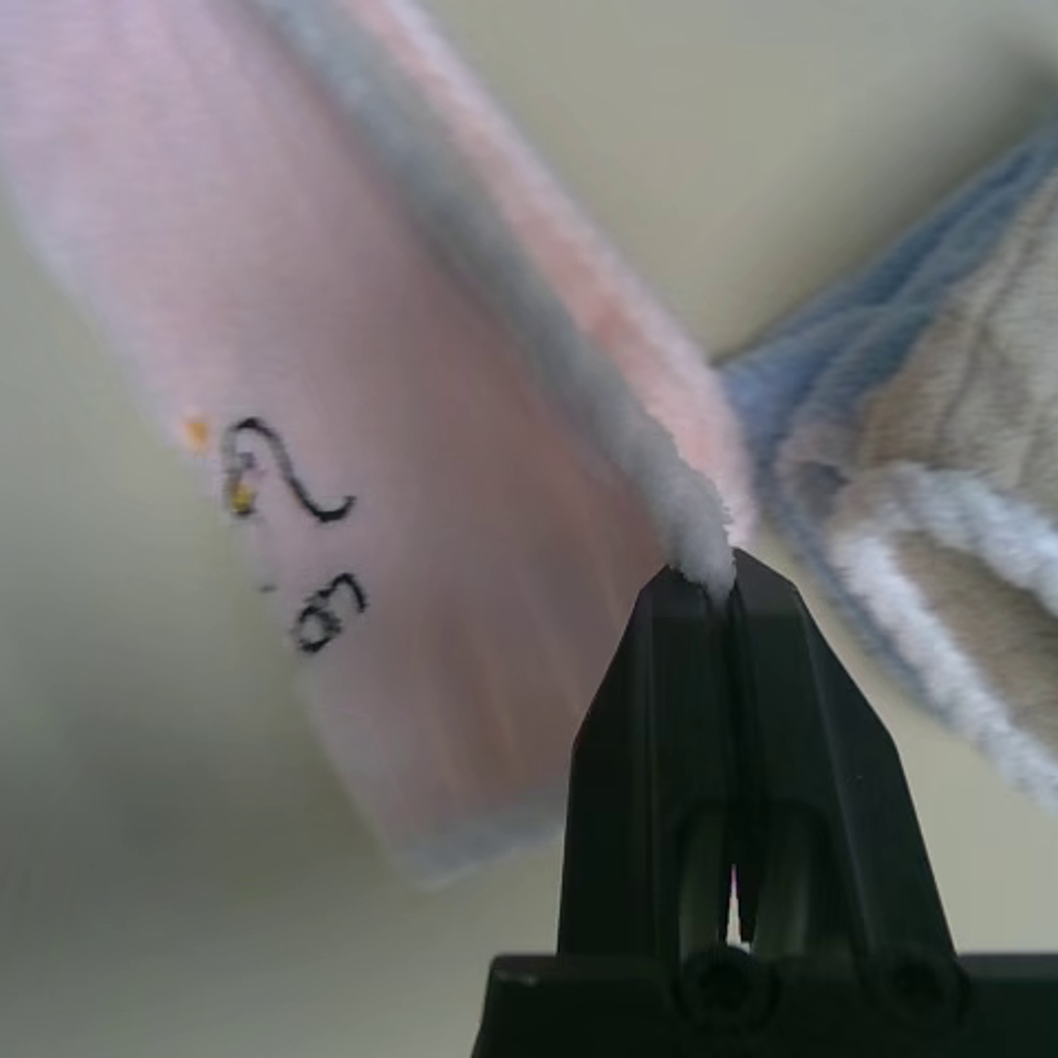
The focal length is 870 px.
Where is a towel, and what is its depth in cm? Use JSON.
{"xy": [459, 435], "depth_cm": 17.7}
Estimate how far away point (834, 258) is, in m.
0.21
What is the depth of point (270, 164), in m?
0.19
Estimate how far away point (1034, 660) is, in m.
0.17
